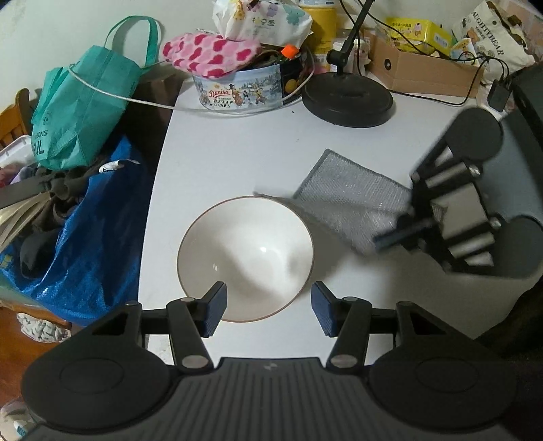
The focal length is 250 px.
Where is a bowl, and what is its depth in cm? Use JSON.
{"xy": [244, 257], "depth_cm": 25.7}
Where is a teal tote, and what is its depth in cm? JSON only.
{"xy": [81, 112], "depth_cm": 33.7}
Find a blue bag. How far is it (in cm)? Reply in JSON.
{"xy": [85, 237], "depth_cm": 31.9}
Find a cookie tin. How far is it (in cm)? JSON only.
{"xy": [240, 91], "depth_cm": 37.6}
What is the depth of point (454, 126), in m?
0.141
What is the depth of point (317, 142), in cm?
35.9
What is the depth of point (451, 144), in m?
0.144
